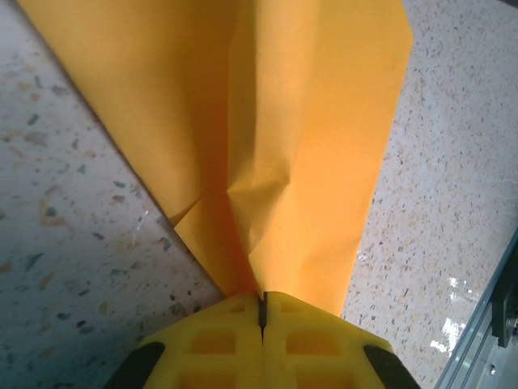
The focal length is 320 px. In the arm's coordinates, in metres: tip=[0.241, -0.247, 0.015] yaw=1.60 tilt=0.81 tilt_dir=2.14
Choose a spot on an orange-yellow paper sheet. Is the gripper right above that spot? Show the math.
Orange-yellow paper sheet: pixel (248, 109)
Spot straight below the gripper: (250, 303)
Error right in the image: about -0.006 m
Error up in the image: about 0.056 m
Image right, in the arm's axes = (cos(yaw), sin(yaw)) = (cos(1.60), sin(1.60)) = (-0.029, 1.000)
Image up, in the arm's axes = (-sin(yaw), cos(yaw)) = (-1.000, -0.029)
Move = error right * image right + error up * image up = -0.006 * (-0.029, 1.000) + 0.056 * (-1.000, -0.029) = (-0.056, -0.008) m
Target = tip + move = (0.241, -0.247) + (-0.056, -0.008) = (0.185, -0.255) m
Distance to move = sqrt((-0.056)^2 + (-0.008)^2) = 0.057 m
Lined up (within 0.02 m)? 0.057 >= 0.02, so no
